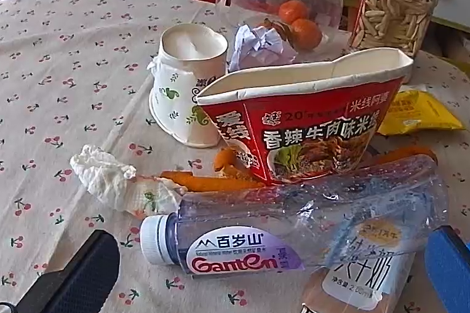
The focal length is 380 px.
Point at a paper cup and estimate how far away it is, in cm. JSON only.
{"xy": [188, 85], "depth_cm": 27.8}
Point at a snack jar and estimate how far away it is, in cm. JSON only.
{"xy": [394, 2], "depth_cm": 38.2}
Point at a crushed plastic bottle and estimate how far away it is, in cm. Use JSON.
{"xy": [293, 229], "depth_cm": 18.8}
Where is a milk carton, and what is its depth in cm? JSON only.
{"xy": [357, 291], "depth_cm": 19.7}
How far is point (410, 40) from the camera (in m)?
0.406
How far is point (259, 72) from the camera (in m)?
0.230
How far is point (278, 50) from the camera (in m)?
0.306
